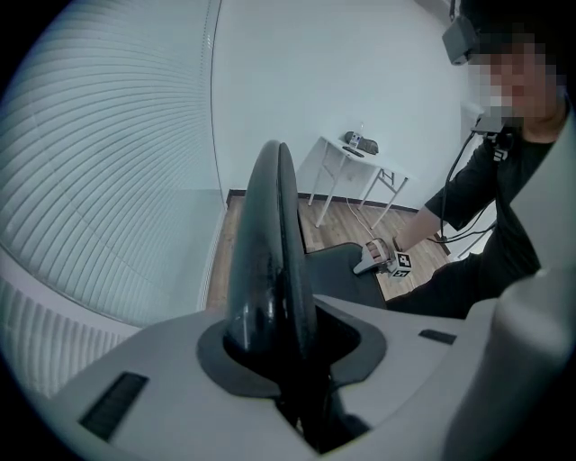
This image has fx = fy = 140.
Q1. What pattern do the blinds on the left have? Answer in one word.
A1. Stripes

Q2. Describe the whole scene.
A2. This is a wide-angle view of a room with pale walls, a wood-look floor and large blinds on the left. A dark, glossy gripper part stands up in the middle of the view, and a person in dark clothes sits on the right wearing a device on their head. A small white folding table with a few items on it stands against the back wall.

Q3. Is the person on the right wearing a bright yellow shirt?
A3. No, it's black.

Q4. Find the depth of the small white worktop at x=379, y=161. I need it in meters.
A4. 0.99

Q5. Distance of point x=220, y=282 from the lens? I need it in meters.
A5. 0.93

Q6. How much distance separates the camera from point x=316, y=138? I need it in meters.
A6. 1.18

